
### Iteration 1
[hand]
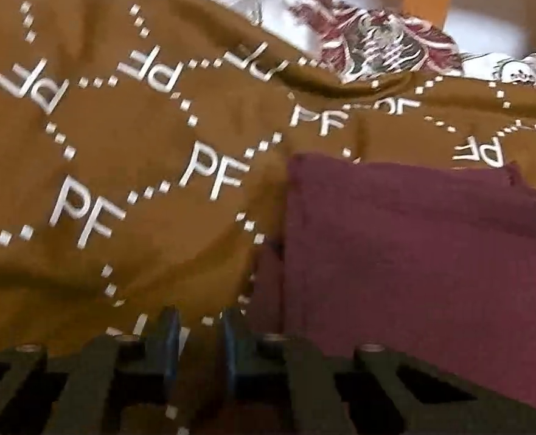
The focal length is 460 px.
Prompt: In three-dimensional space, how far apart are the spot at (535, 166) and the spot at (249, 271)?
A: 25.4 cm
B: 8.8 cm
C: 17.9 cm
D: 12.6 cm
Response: C

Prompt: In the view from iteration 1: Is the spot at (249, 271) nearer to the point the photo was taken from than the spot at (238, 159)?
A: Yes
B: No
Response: A


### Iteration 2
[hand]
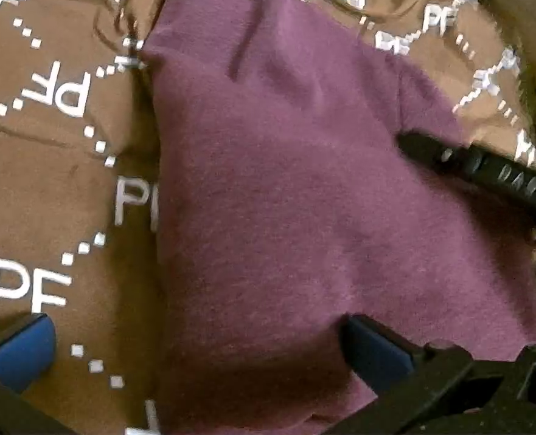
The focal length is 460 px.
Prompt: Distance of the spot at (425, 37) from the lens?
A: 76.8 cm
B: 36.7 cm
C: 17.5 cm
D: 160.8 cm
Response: B

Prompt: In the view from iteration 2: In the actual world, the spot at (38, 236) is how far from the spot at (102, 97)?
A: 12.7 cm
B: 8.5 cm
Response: B

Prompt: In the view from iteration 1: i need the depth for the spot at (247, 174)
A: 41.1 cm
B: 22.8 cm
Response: B

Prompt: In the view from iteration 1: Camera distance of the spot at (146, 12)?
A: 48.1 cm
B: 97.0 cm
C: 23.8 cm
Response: C

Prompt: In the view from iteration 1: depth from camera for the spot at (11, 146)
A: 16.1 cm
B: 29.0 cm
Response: A

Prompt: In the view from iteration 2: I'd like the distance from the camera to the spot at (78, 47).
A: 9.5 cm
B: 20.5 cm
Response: B

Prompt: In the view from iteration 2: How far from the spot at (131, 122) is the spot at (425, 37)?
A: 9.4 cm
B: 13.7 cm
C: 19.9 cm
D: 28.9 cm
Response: D

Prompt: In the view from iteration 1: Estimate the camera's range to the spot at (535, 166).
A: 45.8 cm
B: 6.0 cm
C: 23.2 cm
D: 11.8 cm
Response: C

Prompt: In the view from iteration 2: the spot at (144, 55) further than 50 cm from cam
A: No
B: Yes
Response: A

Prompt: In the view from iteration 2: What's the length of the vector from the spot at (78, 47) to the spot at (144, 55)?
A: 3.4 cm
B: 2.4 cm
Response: A

